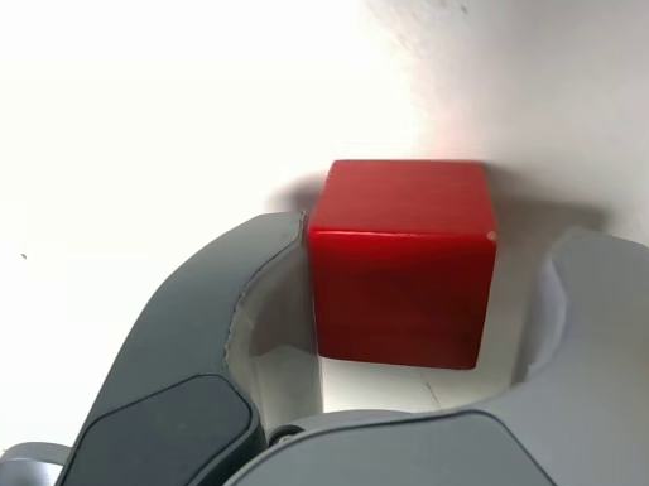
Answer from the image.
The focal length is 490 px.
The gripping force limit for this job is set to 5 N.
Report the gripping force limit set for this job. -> 5 N
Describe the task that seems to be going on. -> Grasping a block with a gripper
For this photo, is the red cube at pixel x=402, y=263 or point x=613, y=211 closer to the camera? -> Looking at the red cube at pixel x=402, y=263 and point x=613, y=211, what sits nearer the lens is the red cube at pixel x=402, y=263.
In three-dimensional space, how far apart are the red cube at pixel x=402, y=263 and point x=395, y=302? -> The distance from the red cube at pixel x=402, y=263 to point x=395, y=302 is 0.010 meters.
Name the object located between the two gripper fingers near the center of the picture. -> A red cube
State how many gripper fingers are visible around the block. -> There are two gripper fingers visible.
